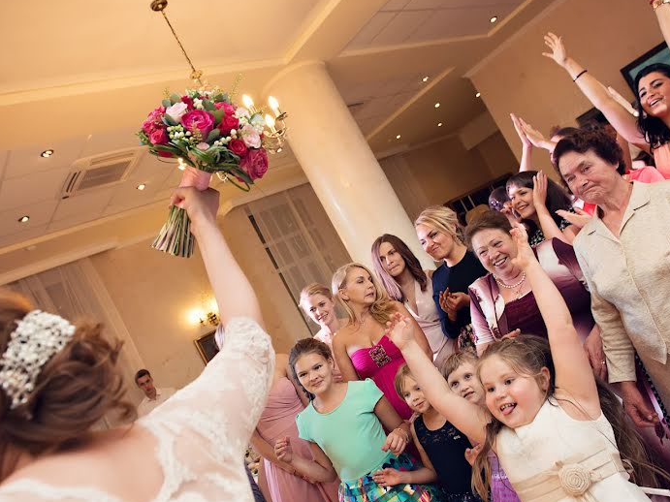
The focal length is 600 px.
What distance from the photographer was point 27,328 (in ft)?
2.82

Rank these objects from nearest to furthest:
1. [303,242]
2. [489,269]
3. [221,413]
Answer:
[221,413]
[489,269]
[303,242]

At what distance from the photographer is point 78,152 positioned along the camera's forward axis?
5061 mm

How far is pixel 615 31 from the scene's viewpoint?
22.3 ft

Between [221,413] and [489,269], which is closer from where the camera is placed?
[221,413]

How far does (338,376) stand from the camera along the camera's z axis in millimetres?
3638

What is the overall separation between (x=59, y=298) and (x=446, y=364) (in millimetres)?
6507

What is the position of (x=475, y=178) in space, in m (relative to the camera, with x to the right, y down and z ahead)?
(3.19, -1.64, 13.68)

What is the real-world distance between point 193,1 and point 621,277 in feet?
10.4

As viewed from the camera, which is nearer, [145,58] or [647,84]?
[647,84]

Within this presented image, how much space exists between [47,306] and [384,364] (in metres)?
5.64

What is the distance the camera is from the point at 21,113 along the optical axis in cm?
405

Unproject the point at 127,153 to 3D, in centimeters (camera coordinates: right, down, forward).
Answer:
(-189, -89, 554)

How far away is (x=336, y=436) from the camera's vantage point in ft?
9.65

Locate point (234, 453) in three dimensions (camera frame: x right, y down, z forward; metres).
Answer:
(-0.18, 0.35, 1.05)

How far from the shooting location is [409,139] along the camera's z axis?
11.5 m

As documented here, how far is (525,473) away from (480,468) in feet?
1.19

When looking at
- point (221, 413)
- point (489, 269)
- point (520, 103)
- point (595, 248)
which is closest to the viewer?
point (221, 413)

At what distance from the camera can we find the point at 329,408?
306 cm

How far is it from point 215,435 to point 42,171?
15.5ft

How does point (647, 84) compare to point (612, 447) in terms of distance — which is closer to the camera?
point (612, 447)

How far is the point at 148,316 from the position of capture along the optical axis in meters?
8.47

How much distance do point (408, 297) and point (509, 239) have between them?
46.1 inches
